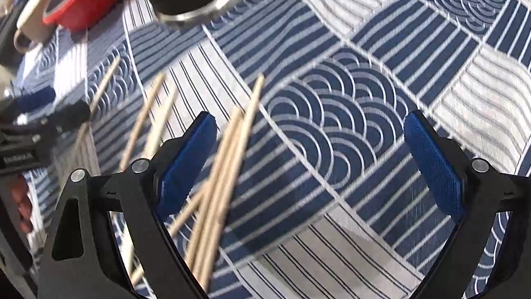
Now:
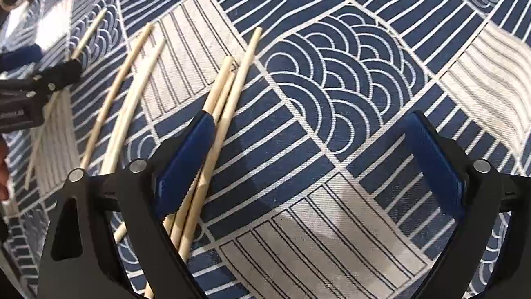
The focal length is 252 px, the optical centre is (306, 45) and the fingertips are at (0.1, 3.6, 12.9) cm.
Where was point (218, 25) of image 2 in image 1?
[224, 73]
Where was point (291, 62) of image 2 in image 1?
[292, 107]
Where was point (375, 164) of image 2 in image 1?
[371, 195]
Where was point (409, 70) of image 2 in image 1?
[402, 105]
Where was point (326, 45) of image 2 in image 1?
[324, 88]
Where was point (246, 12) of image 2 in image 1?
[248, 58]
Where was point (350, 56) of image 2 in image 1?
[346, 98]
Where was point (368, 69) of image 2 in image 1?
[363, 109]
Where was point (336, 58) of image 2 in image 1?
[333, 101]
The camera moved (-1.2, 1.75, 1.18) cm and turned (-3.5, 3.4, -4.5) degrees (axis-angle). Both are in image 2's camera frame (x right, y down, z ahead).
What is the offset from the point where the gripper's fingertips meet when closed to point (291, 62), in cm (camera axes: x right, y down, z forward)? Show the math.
In image 1: (292, 107)
Lens distortion: small
Without the rotation = (292, 107) rotated by (3.5, -3.4, 4.5) degrees = (273, 89)
Disparity in y = 89 - 62 = 27 px
Pixels from centre = 89 - 45 = 44 px
Depth = (focal length * move down - pixels from centre * move ahead) / disparity = (252 * 1.75 - 44 * 1.18) / 27 = (441 - 51.92) / 27 = 389.08 / 27 = 14.4 cm
Right of the camera = (x - centre x) * depth / focal length = (291 - 306) * 14.4 / 252 = -0.9 cm
Down from the camera = (y - centre y) * depth / focal length = (62 - 45) * 14.4 / 252 = 1.0 cm
Offset = (right, down, depth) - fingertips = (-0.9, 1.0, 14.4) - (0.1, 3.6, 12.9) = (-1.0, -2.6, 1.5) cm
Would the fingertips close on that exact spot? no
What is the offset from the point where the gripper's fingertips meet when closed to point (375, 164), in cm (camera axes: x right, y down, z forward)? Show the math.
In image 1: (371, 195)
Lens distortion: large, but it mostly cancels out here
Without the rotation = (371, 195) rotated by (3.5, -3.4, 4.5) degrees = (343, 177)
Disparity in x = 343 - 375 = -32 px
Pixels from centre = 343 - 306 = 37 px
Depth = (focal length * move right - pixels from centre * move ahead) / disparity = (252 * (-1.2) - 37 * 1.18) / (-32) = (-302.4 - 43.66) / (-32) = -346.06 / (-32) = 10.8 cm
Right of the camera ≈ 3.3 cm
Down from the camera ≈ 5.7 cm
Offset = (right, down, depth) - fingertips = (3.3, 5.7, 10.8) - (0.1, 3.6, 12.9) = (3.2, 2.1, -2.1) cm
Would the fingertips close on that exact spot? maybe
